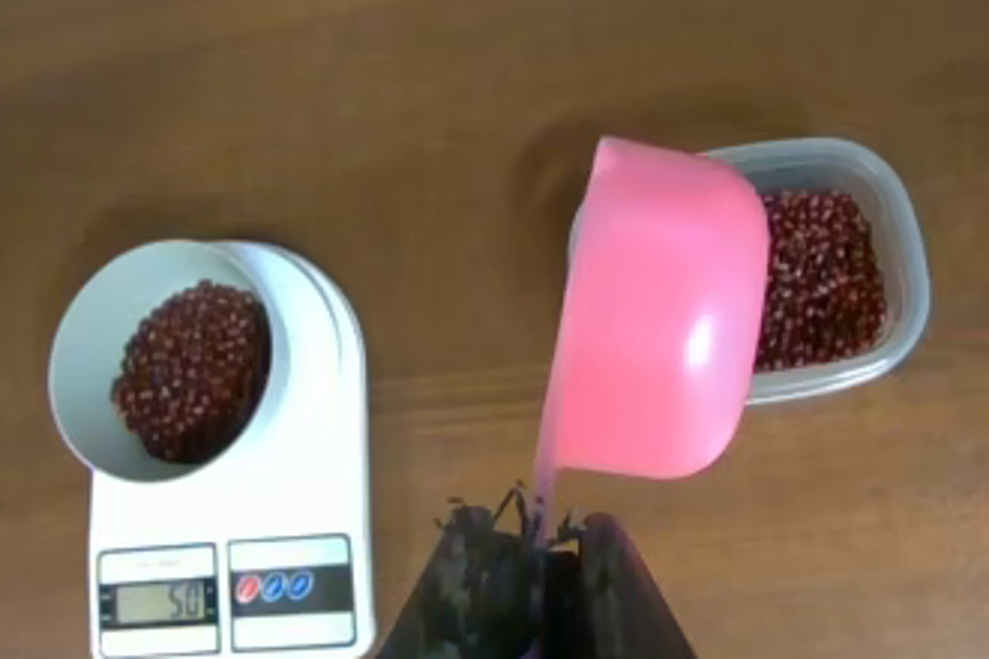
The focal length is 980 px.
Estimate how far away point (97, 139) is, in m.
0.618
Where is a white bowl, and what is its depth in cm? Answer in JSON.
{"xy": [160, 268], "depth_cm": 50.7}
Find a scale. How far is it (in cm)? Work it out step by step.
Location: (235, 540)
Endpoints: (85, 461), (367, 448)
Span in the image = sqrt((367 - 85)^2 + (461 - 448)^2) = 282 px
True span: about 13.5 cm
Distance = focal length * true span / span in the image = 980 * 13.5 / 282 = 46.9 cm
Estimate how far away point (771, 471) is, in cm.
49.6
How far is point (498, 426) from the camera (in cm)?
52.5
